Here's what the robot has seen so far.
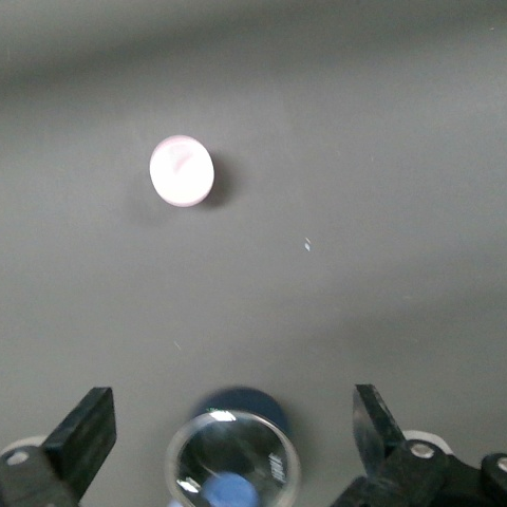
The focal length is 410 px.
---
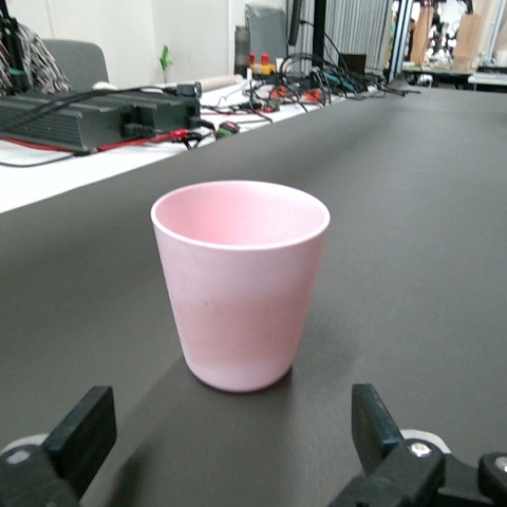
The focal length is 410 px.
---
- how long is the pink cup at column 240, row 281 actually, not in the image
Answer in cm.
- 9.9 centimeters
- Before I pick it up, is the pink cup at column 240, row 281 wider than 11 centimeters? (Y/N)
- N
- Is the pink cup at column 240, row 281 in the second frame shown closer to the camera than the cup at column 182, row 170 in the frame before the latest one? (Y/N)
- Y
